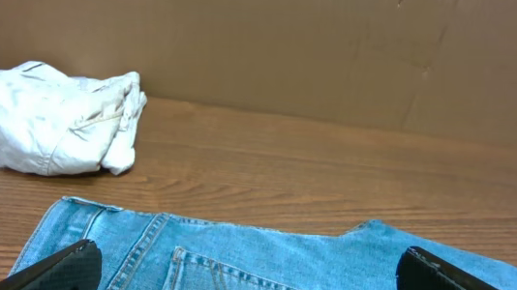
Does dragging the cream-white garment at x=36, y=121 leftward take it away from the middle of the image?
Yes
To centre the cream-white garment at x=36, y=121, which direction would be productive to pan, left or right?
Left
